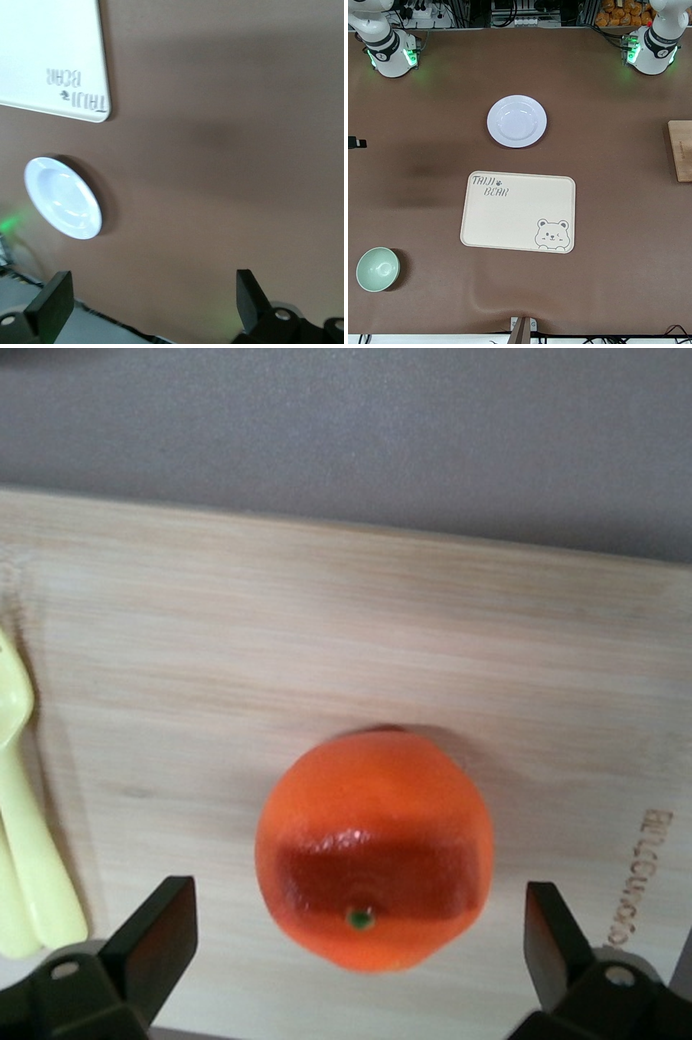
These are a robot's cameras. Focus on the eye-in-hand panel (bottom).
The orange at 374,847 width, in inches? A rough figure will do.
3 in.

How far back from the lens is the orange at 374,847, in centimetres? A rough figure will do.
16 cm.

